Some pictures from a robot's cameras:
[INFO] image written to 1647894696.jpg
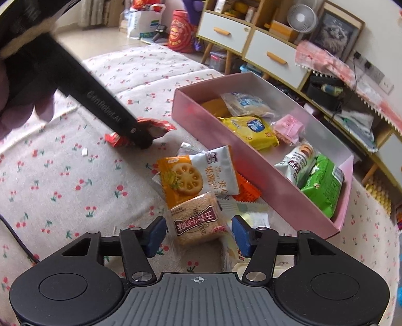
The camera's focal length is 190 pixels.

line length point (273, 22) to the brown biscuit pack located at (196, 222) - 43.1 inches.
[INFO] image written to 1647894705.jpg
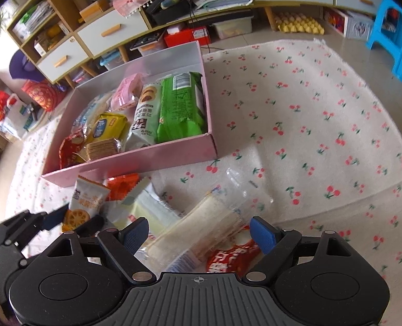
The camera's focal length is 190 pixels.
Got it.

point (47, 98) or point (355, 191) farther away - Point (47, 98).
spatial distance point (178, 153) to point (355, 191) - 7.2 inches.
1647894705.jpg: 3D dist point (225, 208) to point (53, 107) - 61.9 inches.
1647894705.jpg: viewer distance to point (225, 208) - 6.1 inches.
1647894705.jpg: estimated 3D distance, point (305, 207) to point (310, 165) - 1.7 inches.
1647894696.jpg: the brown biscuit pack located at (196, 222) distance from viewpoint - 5.6 inches.
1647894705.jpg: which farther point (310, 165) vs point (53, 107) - Point (53, 107).
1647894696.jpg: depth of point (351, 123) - 29.4 inches.
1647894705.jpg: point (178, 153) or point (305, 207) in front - Point (305, 207).
